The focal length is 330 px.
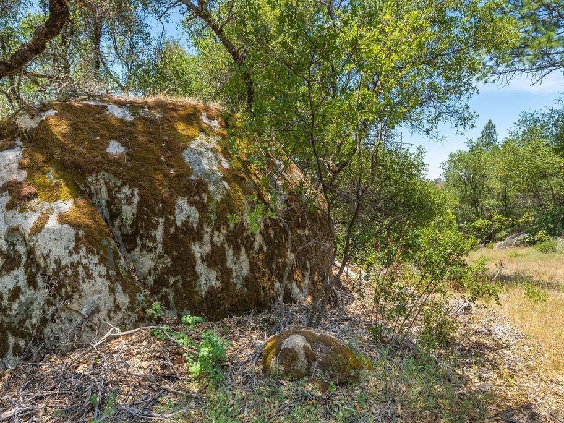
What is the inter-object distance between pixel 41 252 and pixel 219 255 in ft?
7.00

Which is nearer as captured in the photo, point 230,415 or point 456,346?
point 230,415

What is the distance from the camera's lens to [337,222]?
711 cm

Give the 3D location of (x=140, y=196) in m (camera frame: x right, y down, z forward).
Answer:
(-2.03, -0.22, 4.77)

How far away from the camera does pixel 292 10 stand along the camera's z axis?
12.0 feet

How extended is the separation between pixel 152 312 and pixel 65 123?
3.22m

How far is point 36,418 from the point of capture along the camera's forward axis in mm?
2975

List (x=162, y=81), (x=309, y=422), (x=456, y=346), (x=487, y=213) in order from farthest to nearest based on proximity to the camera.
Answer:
1. (x=487, y=213)
2. (x=162, y=81)
3. (x=456, y=346)
4. (x=309, y=422)

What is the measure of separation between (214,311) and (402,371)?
8.14 ft

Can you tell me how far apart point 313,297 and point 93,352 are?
11.0 feet

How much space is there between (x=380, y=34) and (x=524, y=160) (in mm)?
18867

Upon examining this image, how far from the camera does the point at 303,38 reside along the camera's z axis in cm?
386

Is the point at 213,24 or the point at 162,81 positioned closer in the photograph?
the point at 213,24

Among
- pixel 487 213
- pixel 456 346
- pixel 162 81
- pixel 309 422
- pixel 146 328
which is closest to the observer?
pixel 309 422

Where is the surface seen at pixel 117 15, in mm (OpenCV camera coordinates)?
(-4162, -4959, 8390)

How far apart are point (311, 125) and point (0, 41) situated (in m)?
9.63

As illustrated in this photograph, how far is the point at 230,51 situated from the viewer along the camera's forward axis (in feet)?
24.3

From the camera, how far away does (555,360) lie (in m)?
4.23

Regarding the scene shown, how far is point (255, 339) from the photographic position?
4.34 metres

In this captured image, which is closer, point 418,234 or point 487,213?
point 418,234

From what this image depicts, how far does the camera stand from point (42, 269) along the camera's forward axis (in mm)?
3848

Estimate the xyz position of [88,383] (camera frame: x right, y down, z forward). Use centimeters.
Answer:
(-191, 169, 327)

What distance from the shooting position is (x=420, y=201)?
769cm
